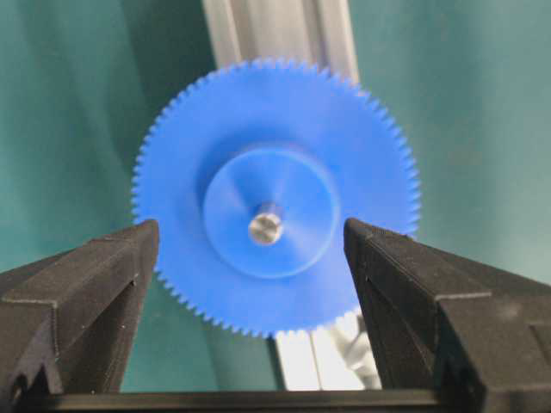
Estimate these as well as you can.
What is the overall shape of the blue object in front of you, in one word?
Round

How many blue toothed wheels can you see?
There is one blue toothed wheel.

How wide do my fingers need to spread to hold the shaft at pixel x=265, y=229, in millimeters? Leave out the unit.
13

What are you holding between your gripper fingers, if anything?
Nothing, the gripper is open

